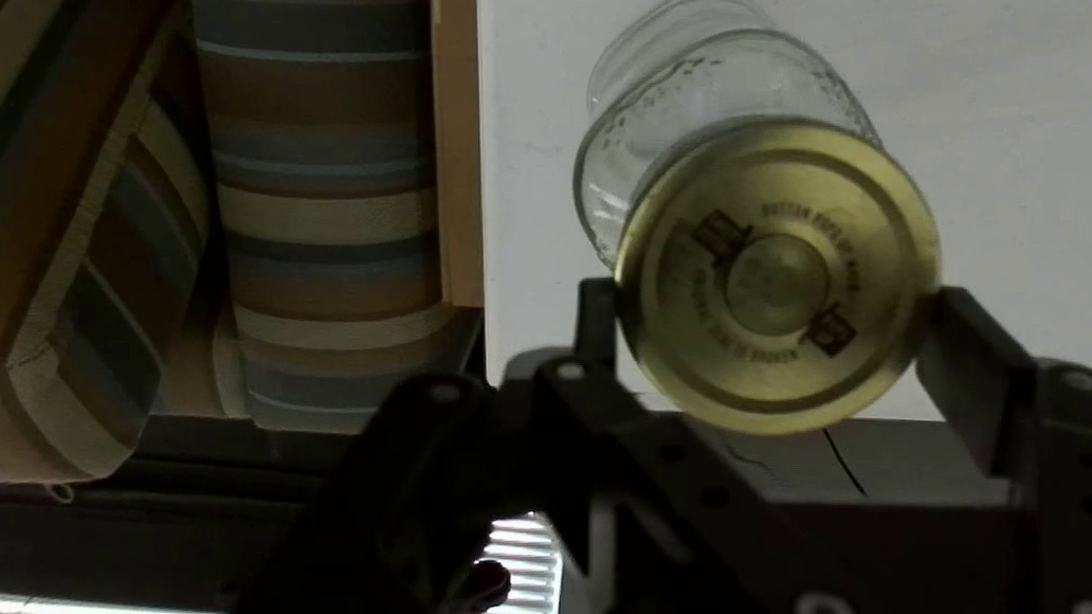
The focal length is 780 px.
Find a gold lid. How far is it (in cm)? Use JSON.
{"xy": [776, 273], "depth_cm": 15.8}
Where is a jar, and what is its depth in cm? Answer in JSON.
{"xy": [757, 218], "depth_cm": 15.7}
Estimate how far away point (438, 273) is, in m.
0.43
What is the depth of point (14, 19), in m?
0.39
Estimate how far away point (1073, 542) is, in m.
0.08
